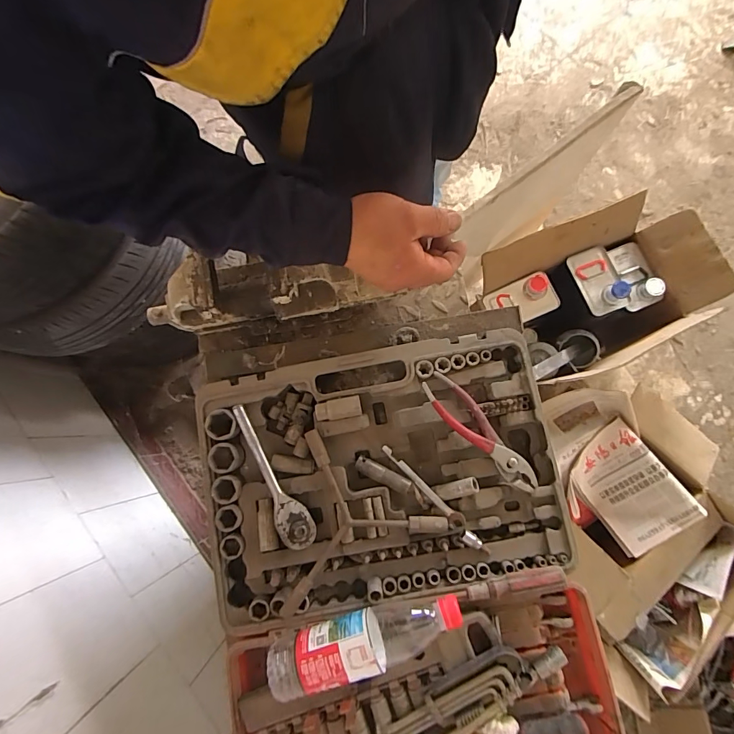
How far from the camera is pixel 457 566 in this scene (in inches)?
20.42

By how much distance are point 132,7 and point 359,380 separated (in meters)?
0.470

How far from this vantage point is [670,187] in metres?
1.455

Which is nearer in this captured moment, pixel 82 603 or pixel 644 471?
pixel 82 603

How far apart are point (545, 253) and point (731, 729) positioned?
4.365 feet

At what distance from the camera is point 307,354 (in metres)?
0.604

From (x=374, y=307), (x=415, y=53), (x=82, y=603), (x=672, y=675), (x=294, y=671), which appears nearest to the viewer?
(x=415, y=53)

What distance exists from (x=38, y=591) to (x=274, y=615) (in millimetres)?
460

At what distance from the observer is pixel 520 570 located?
0.501m

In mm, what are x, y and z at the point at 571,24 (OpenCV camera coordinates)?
(796, -1332, 1569)

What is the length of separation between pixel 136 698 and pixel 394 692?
1.584 feet

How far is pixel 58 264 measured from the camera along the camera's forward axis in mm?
668

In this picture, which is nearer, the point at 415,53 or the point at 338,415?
the point at 415,53

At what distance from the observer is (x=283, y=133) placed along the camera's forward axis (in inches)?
14.40

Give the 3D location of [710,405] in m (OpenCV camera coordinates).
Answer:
(1.122, 0.125, 1.317)

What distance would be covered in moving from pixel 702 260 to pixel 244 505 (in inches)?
46.99

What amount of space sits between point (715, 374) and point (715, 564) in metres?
0.665

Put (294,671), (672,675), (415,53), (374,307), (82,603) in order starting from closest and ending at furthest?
1. (415,53)
2. (294,671)
3. (374,307)
4. (82,603)
5. (672,675)

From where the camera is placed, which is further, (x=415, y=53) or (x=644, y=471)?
(x=644, y=471)

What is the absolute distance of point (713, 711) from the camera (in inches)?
42.54

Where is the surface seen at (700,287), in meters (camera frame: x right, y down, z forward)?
(0.834, -0.200, 1.009)

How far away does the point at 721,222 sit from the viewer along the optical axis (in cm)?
145.1

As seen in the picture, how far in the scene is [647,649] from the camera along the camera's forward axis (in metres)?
1.000
